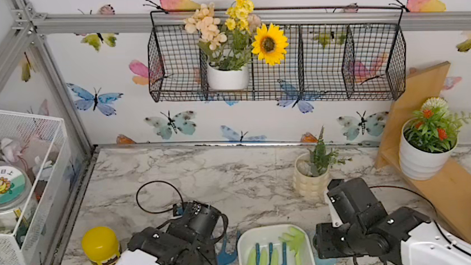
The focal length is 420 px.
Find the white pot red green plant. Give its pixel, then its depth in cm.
(428, 137), 94.5 cm
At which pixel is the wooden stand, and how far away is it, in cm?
(461, 196), 103.7 cm
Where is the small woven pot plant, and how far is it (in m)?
(311, 170), 1.044 m
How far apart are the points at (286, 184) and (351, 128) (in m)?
0.27
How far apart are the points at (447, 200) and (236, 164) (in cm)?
56.0
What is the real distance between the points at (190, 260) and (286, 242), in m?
0.42
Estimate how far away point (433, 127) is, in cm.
94.1
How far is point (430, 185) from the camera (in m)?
1.06
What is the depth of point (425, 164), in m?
1.01
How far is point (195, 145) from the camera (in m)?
1.27
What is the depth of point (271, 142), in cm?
128.5
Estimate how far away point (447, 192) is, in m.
1.04
